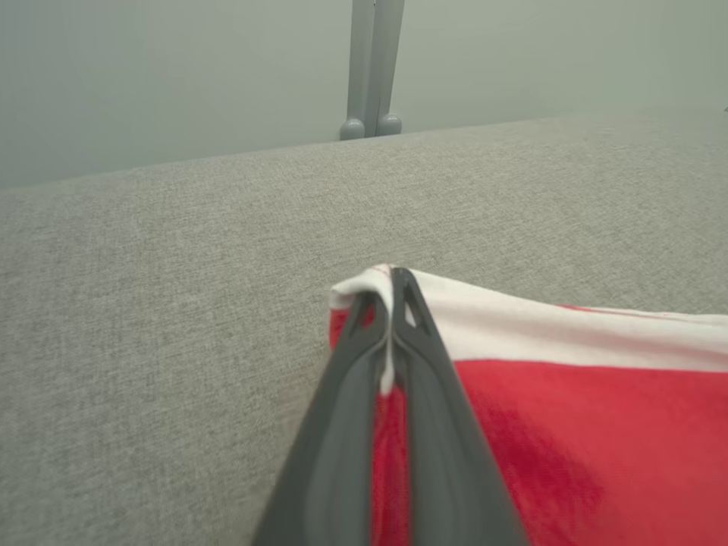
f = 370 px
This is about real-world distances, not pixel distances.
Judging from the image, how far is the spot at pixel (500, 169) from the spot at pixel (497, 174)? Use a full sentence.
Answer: Measured point to point, the spot at pixel (500, 169) and the spot at pixel (497, 174) are 0.3 inches apart.
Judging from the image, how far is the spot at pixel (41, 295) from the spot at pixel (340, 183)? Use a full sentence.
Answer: Measured point to point, the spot at pixel (41, 295) and the spot at pixel (340, 183) are 5.8 inches apart.
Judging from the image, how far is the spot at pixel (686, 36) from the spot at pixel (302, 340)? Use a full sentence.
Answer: Measured point to point, the spot at pixel (686, 36) and the spot at pixel (302, 340) are 37.9 inches apart.
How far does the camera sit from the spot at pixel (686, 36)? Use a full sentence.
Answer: From the viewpoint of this photo, the spot at pixel (686, 36) is 26.0 inches away.
